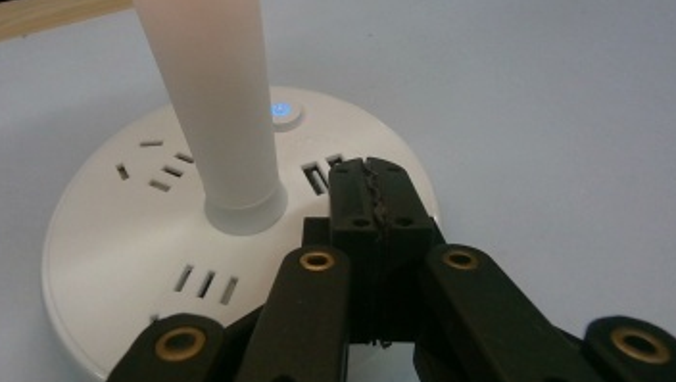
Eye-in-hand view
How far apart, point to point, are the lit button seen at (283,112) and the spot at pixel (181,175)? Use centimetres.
approx. 4.1 centimetres
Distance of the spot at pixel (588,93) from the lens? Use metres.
approx. 0.210 metres
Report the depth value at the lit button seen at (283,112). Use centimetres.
approx. 14.6 centimetres
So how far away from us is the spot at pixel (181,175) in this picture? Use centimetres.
approx. 13.0 centimetres
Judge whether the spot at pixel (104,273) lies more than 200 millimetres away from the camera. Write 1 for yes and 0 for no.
0
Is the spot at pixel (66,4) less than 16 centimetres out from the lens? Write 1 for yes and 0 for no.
0
